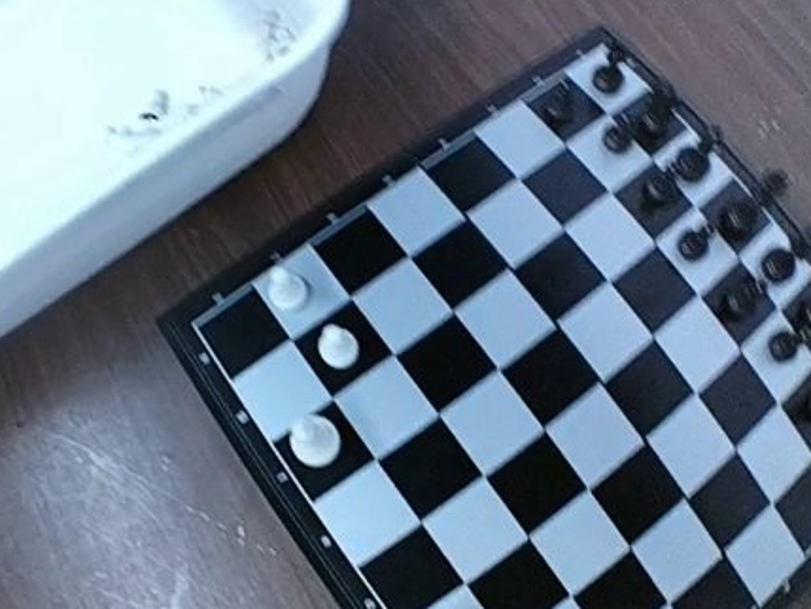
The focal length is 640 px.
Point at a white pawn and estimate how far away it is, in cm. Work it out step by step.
Pixel: (314, 439)
Edges: (296, 422), (333, 459)
Span in the image = √((333 − 296)² + (459 − 422)²) = 52 px
True span ≈ 2.1 cm
Depth = focal length × true span / span in the image = 640 × 2.1 / 52 = 25.8 cm
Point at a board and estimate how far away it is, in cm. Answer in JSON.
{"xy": [588, 471], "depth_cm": 24.2}
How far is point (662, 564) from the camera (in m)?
0.226
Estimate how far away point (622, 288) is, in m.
0.260
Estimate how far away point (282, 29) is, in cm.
33.7
